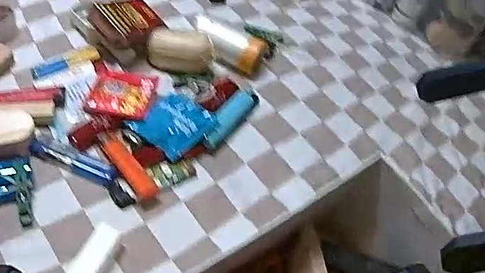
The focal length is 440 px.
<question>The camera is staying still. Which way should the red packet move so it's centred from side to side in the photo?</question>
<answer>right</answer>
<question>Is the red packet narrower than a width of 3.6 in?</question>
<answer>yes</answer>
